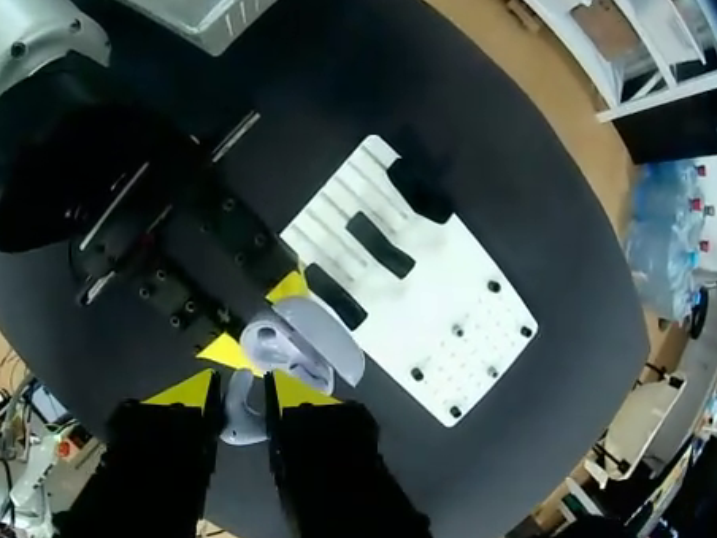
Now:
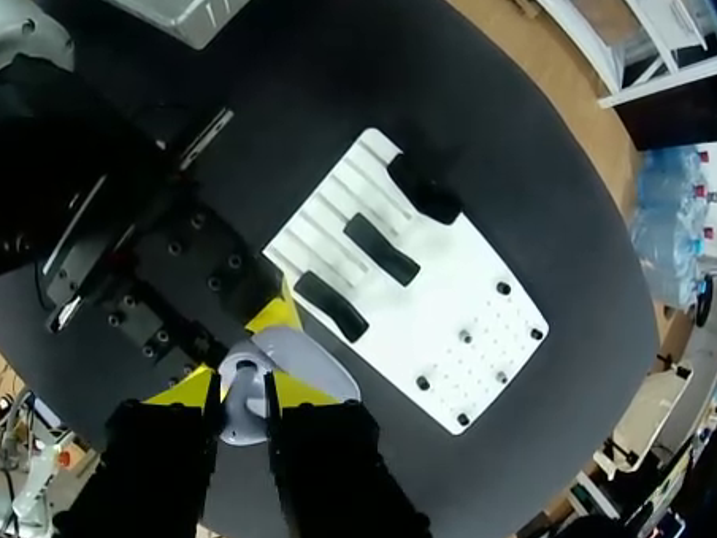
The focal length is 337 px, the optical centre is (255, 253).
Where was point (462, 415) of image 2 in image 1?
[454, 407]
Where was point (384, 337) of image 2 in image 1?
[382, 327]
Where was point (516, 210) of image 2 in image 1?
[507, 214]
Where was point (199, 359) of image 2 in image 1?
[222, 327]
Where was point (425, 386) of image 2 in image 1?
[419, 377]
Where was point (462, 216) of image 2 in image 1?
[455, 217]
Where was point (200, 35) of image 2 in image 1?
[218, 43]
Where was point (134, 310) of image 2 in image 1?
[164, 283]
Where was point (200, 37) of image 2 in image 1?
[218, 45]
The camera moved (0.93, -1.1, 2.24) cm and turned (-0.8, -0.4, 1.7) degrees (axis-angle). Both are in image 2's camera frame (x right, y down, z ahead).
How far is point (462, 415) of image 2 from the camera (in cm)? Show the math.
Match in image 1: (454, 407)
Lens distortion: too large to triangulate
Estimated depth ≈ 27.5 cm
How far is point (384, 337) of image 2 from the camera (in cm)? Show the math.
Match in image 1: (382, 327)
Lens distortion: too large to triangulate
Estimated depth ≈ 27.9 cm
